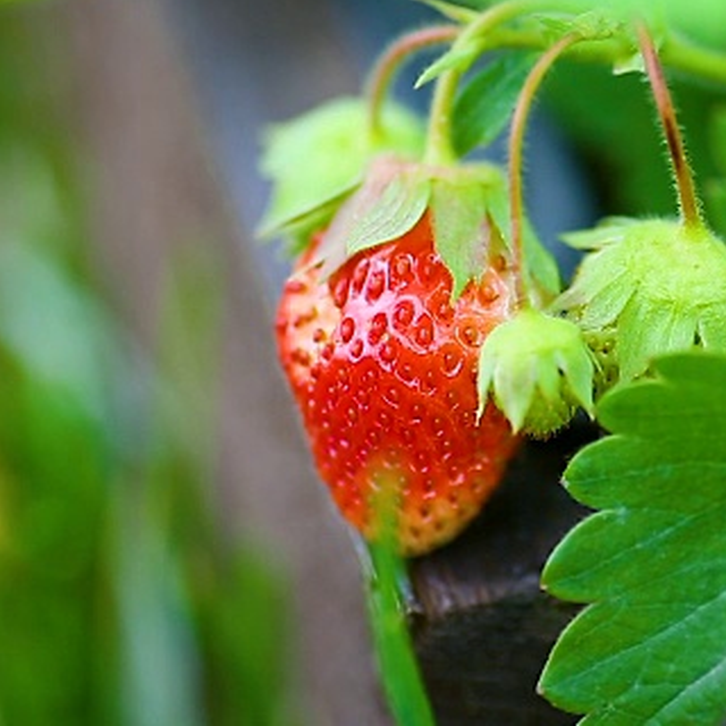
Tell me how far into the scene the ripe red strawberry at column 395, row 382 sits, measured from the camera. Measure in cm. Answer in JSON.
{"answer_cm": 28.0}
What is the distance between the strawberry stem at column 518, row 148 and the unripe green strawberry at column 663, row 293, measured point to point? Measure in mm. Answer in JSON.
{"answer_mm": 21}
